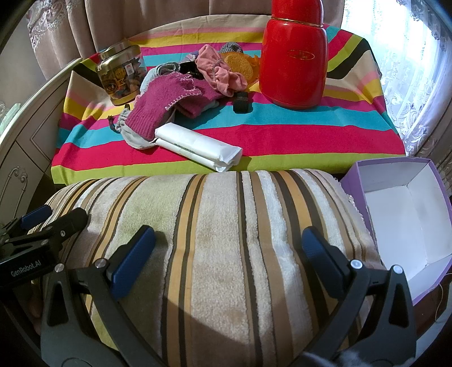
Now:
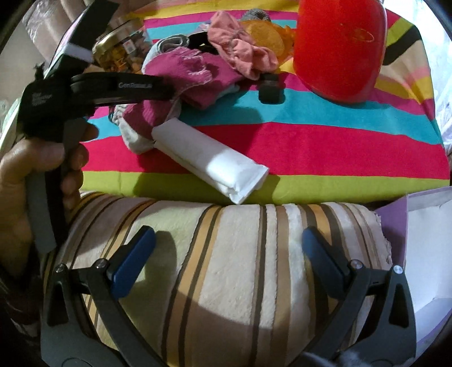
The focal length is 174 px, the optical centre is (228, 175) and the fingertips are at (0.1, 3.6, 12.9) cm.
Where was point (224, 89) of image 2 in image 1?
[208, 104]
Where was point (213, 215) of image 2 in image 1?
[198, 181]
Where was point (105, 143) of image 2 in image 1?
[108, 146]
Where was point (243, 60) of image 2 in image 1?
[222, 82]
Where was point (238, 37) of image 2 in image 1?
[218, 65]
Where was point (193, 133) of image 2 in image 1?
[187, 130]
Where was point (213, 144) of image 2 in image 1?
[202, 135]
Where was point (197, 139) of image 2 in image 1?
[190, 133]
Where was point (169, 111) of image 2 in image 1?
[167, 116]
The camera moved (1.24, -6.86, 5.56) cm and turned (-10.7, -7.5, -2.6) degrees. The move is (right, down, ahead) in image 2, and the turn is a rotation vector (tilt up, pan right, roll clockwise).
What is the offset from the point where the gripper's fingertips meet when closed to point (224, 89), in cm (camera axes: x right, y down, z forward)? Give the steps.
Same point in image 1: (208, 104)
Lens distortion: small
Corrected for the turn = (208, 104) rotated by (10.7, 7.5, 2.6) degrees = (234, 63)
Shift in y = 63 - 89 = -26 px
Pixels from centre = 63 - 175 = -112 px
Depth = (focal length · move down - pixels from centre · move ahead) / shift = (174 · (-6.86) - (-112) · 5.56) / (-26) = (-1193.64 - (-622.72)) / (-26) = -570.92 / (-26) = 22.0 cm
Right of the camera ≈ -0.5 cm
Down from the camera ≈ -11.9 cm
Offset = (right, down, depth) - fingertips = (-0.5, -11.9, 22.0) - (0.1, 3.6, 12.9) = (-0.6, -15.5, 9.1) cm
Would the fingertips close on that exact spot? no
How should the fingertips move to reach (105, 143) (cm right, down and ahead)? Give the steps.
Same point in image 1: (108, 146)
Lens distortion: large, but it mostly cancels out here
Corrected for the turn = (108, 146) rotated by (10.7, 7.5, 2.6) degrees = (136, 110)
Shift in y = 110 - 143 = -33 px
Pixels from centre = 110 - 175 = -65 px
Depth = (focal length · move down - pixels from centre · move ahead) / shift = (174 · (-6.86) - (-65) · 5.56) / (-33) = (-1193.64 - (-361.4)) / (-33) = -832.24 / (-33) = 25.2 cm
Right of the camera ≈ -22.2 cm
Down from the camera ≈ -5.8 cm
Offset = (right, down, depth) - fingertips = (-22.2, -5.8, 25.2) - (0.1, 3.6, 12.9) = (-22.3, -9.4, 12.3) cm
Would the fingertips close on that exact spot? no
